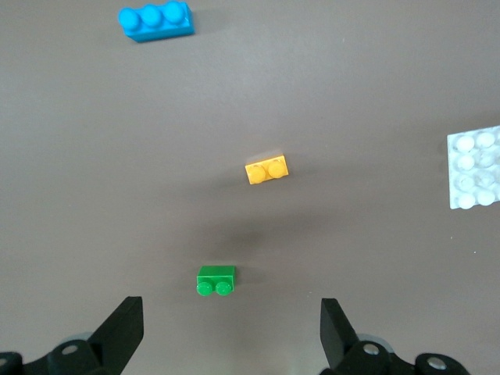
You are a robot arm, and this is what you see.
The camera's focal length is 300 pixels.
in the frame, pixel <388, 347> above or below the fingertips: below
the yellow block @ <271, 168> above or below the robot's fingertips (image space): above
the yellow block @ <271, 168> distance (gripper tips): 31.1 cm
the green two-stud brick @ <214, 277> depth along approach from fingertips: 34.2 cm
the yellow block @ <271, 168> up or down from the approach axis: up
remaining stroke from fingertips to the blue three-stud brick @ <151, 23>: 27.1 cm
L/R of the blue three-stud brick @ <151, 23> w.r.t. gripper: left
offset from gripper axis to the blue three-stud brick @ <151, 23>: 12.8 cm left, 26.9 cm up
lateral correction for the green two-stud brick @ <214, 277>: left
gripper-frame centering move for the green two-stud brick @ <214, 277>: 5.5 cm left, 11.6 cm down
